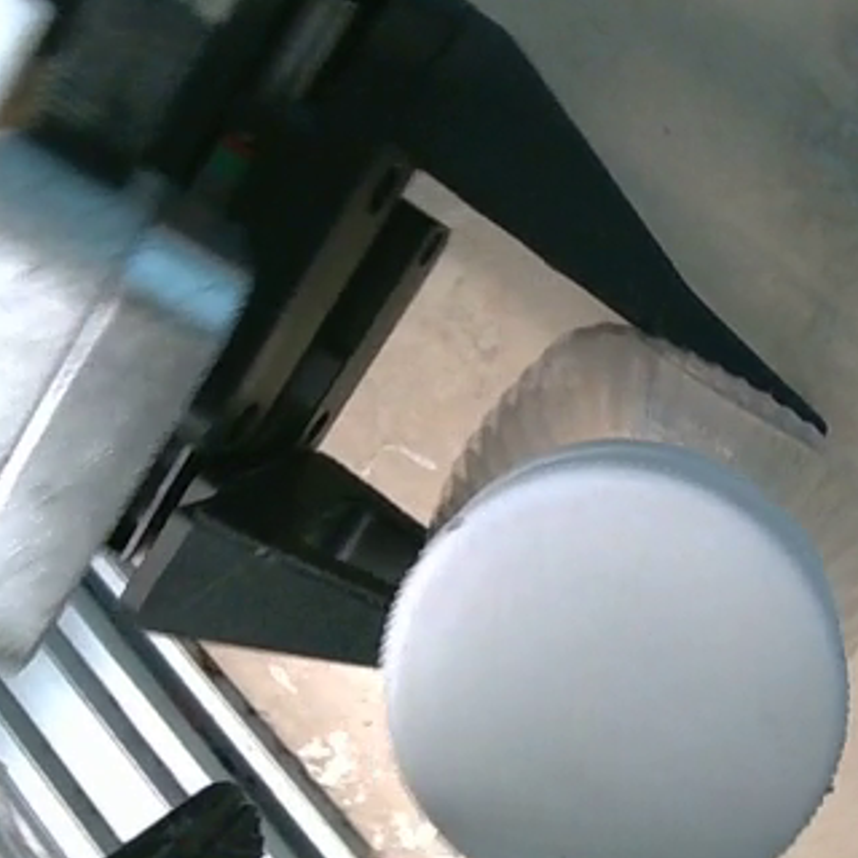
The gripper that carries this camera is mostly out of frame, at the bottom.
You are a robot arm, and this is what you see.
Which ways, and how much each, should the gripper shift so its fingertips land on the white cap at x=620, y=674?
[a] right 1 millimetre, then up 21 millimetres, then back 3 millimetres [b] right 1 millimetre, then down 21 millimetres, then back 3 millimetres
[a] right 1 millimetre, then up 21 millimetres, then back 3 millimetres
